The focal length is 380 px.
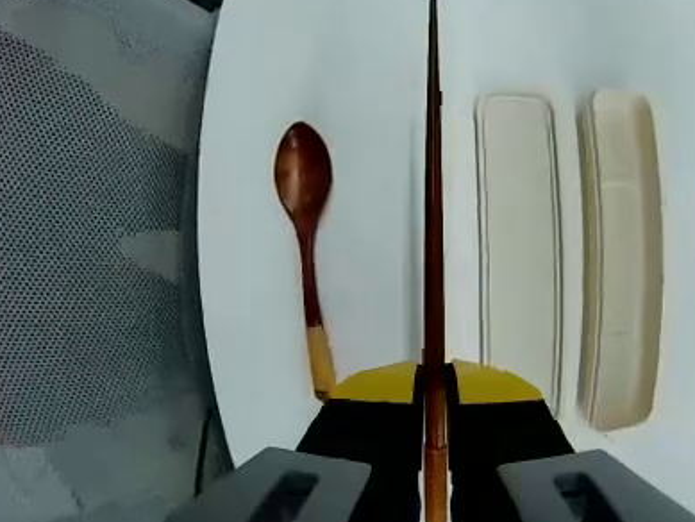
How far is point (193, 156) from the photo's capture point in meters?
0.30

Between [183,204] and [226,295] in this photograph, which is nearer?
[226,295]

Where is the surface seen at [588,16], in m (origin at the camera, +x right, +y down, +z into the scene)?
(0.185, -0.190, 0.205)

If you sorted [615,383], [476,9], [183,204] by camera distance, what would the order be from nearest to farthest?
[615,383] → [476,9] → [183,204]

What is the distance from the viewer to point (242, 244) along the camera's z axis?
0.26 meters

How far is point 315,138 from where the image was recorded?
23.3 cm

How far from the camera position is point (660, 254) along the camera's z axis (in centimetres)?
18.5

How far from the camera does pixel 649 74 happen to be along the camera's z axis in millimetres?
197

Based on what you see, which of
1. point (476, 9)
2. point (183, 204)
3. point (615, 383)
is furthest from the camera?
point (183, 204)

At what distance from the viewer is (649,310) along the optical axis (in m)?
0.19

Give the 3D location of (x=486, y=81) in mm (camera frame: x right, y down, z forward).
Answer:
(94, -123, 225)

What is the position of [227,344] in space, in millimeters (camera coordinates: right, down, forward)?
(-90, 63, 267)

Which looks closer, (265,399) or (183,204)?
(265,399)

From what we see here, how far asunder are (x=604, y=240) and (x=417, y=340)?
139 millimetres

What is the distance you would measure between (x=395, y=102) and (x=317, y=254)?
115 mm

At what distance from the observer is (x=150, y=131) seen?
0.843ft

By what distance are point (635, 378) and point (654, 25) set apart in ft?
0.96

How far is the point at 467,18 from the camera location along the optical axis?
8.87 inches

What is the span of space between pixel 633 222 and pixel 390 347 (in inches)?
7.18

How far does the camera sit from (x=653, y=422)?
0.682ft

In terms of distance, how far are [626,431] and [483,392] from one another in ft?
0.78

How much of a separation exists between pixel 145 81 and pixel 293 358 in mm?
232

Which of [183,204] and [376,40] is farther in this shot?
[183,204]
